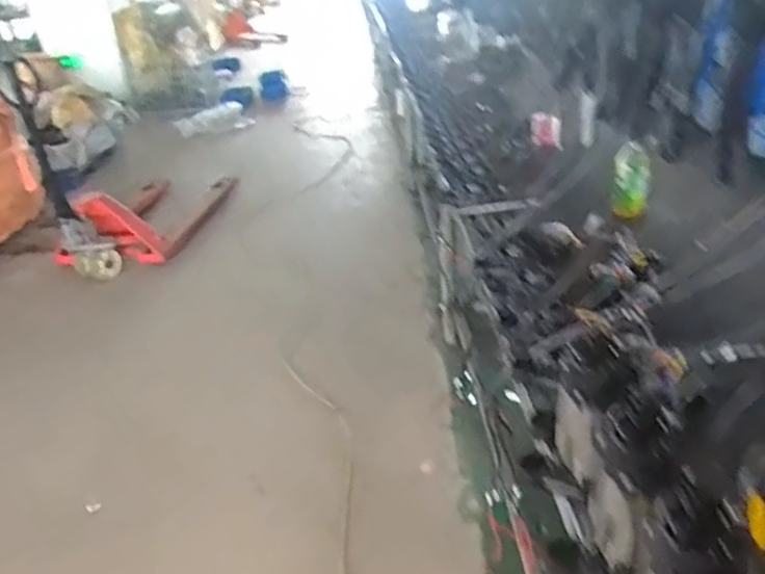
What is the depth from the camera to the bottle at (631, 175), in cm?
184.3
